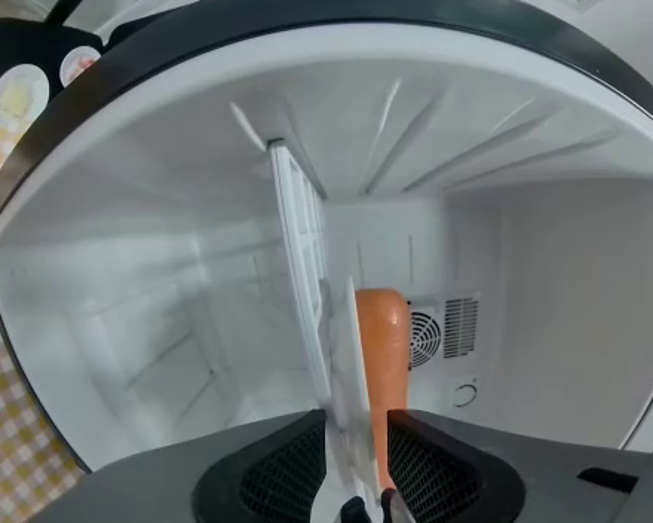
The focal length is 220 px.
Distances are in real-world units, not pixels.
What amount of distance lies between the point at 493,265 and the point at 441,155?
21.4 centimetres

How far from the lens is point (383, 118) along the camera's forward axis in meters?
0.07

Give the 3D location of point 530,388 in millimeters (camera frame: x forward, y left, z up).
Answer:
(179, -246, -146)

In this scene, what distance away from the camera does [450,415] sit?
0.27 meters

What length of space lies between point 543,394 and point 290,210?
31.0cm

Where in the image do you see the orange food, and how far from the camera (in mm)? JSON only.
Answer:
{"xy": [380, 345], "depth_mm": 112}

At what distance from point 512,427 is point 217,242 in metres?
0.46

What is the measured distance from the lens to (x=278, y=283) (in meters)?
0.26

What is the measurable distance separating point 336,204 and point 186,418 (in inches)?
10.71

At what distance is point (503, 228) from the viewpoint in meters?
0.23

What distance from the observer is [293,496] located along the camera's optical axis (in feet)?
0.18

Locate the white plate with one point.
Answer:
(340,370)

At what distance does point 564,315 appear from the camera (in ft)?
0.47

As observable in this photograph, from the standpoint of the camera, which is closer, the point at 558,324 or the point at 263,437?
the point at 263,437

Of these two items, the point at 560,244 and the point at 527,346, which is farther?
the point at 527,346

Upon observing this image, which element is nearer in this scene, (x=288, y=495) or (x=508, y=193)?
(x=288, y=495)

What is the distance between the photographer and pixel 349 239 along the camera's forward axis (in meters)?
0.25

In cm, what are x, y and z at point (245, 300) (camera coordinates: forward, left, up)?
(26.3, 9.7, -4.5)

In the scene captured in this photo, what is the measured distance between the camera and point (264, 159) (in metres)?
0.09
